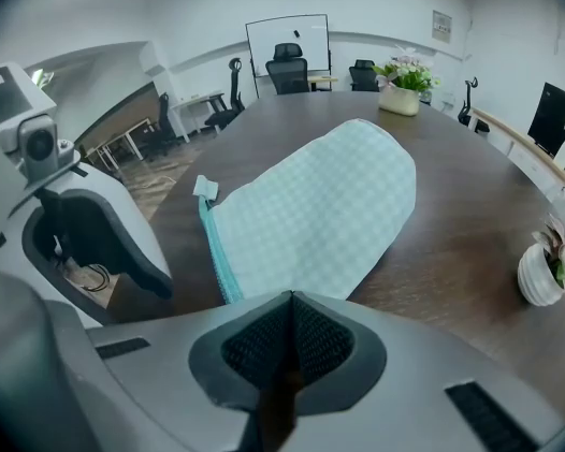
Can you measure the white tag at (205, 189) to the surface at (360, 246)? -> around 18.9 cm
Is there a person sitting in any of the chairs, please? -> No, nobody is.
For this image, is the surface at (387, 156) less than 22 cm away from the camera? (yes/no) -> yes
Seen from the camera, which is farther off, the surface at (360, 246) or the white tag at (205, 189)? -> the white tag at (205, 189)
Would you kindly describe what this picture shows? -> A gripper's-eye view of an office shows a light blue-green checked pouch on a large dark table, with potted plants, black office chairs and a whiteboard around it.
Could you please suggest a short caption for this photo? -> A pale checked fabric pouch lies on a dark wooden table in front of a robot gripper.
